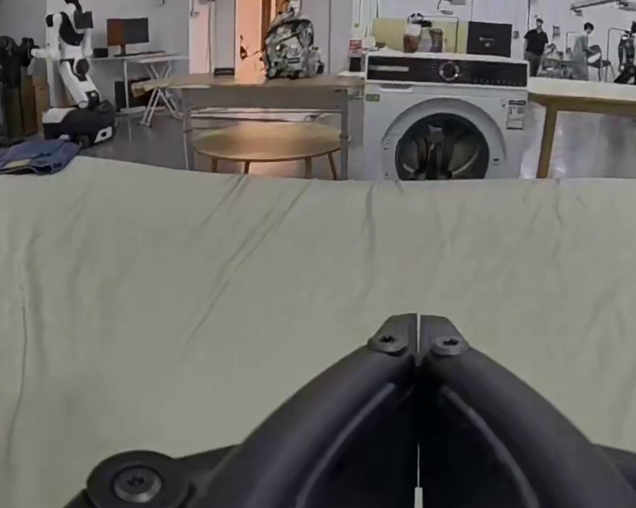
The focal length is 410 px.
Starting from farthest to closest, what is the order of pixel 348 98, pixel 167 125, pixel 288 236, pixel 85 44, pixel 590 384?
pixel 167 125, pixel 85 44, pixel 348 98, pixel 288 236, pixel 590 384

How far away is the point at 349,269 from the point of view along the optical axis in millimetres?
594

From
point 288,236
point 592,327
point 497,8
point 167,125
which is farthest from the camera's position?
point 497,8

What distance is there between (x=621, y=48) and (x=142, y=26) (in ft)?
24.684

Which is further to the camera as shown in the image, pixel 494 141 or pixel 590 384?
pixel 494 141

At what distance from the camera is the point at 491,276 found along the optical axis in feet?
1.770

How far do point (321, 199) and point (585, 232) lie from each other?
1.702ft

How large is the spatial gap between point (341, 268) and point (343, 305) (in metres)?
0.087

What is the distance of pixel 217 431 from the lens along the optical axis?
1.194 feet

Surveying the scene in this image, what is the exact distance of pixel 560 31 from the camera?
574.3 centimetres

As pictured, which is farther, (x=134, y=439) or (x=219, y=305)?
(x=219, y=305)

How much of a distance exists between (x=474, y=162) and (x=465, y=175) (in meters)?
0.062

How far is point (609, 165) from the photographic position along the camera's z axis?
9.414ft

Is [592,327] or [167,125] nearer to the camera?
[592,327]

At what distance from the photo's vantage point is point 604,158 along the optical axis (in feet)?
9.964

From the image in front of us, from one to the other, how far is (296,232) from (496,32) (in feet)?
25.142

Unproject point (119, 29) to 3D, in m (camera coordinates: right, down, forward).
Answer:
(-2.795, -2.676, 4.485)

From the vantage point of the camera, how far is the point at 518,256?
574 millimetres

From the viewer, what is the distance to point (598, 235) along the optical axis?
1.951 feet

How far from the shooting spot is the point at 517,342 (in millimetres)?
421

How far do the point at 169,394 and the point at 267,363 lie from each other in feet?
0.359

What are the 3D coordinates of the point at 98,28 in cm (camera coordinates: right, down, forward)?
(-317.4, -273.4, 452.6)

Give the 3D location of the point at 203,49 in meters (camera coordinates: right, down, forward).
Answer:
(-1.962, -3.068, 5.788)
